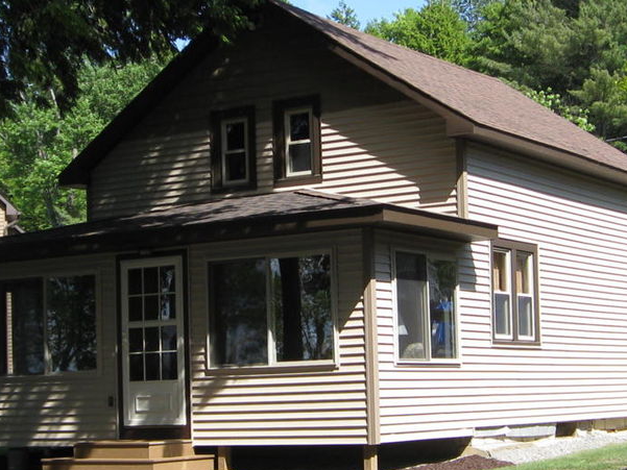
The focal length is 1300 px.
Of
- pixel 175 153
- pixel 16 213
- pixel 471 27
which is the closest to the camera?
pixel 175 153

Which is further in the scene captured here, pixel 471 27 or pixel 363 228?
pixel 471 27

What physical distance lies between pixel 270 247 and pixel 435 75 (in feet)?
17.4

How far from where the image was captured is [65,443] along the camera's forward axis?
63.1ft

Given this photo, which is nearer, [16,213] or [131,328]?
[131,328]

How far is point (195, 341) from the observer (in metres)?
18.2

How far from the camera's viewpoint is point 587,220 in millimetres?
21869

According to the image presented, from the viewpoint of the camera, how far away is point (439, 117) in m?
18.5

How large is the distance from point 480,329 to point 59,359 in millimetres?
6343

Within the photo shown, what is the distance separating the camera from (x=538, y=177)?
67.2 feet

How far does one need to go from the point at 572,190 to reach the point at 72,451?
9114 millimetres

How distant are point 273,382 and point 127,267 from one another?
10.5 feet

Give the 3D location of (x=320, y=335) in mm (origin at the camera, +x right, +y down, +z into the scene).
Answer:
(97, 1328, 17175)

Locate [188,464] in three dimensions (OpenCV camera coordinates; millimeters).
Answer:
(-1674, 3069, 17295)

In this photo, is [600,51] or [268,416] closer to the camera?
[268,416]

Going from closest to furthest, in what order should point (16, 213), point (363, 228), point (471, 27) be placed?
1. point (363, 228)
2. point (16, 213)
3. point (471, 27)

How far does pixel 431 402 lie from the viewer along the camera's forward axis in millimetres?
17542

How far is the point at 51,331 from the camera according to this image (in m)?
19.7

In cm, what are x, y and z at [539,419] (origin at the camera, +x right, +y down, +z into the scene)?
(349, 285, 1996)

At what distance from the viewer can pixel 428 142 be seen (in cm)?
1858

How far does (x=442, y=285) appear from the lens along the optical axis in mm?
18105

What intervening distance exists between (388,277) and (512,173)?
363cm

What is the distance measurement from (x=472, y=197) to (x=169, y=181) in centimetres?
532
